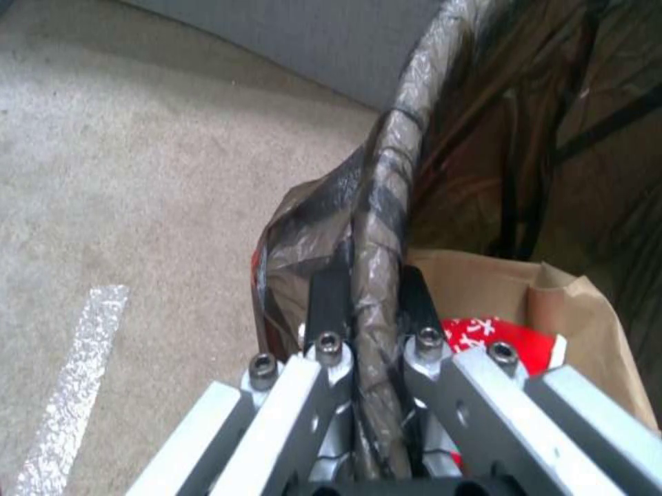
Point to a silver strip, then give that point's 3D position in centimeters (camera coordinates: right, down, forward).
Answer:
[69,386], at (-30.4, 11.8, 38.7)

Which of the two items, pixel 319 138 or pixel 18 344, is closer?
pixel 18 344

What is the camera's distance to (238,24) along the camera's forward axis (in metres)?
0.607

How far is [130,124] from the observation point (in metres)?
0.538

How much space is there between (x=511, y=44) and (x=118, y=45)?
2.198ft

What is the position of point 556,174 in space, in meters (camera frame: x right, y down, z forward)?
(0.161, -0.041, 0.235)

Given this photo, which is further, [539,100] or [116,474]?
[116,474]

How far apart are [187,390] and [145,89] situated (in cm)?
40.0

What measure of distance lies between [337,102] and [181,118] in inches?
10.92

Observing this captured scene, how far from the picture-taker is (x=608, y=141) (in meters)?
0.212

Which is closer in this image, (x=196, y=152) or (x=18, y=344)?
(x=18, y=344)

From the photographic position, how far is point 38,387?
0.380 metres

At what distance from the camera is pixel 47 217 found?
45.9 cm

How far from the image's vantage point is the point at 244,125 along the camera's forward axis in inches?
22.62

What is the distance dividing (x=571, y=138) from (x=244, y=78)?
1.765 ft

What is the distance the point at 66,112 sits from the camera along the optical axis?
0.526m

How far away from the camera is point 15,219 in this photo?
1.480ft

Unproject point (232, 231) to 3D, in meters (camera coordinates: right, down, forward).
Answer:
(-0.146, -0.023, 0.499)
